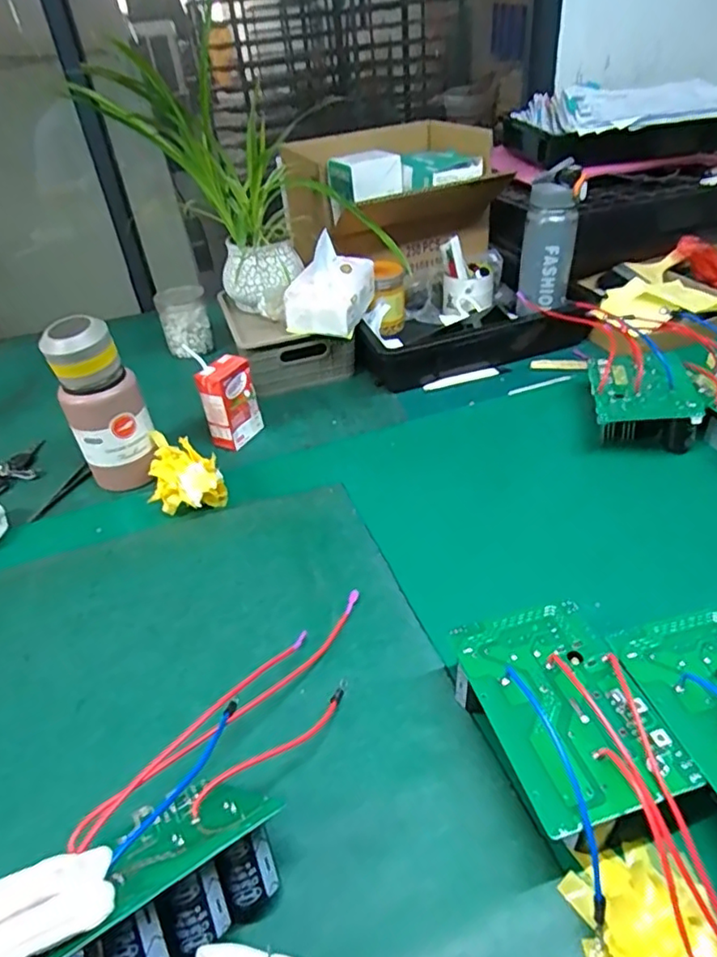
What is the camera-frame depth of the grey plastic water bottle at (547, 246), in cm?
87.7
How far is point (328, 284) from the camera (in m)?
0.802
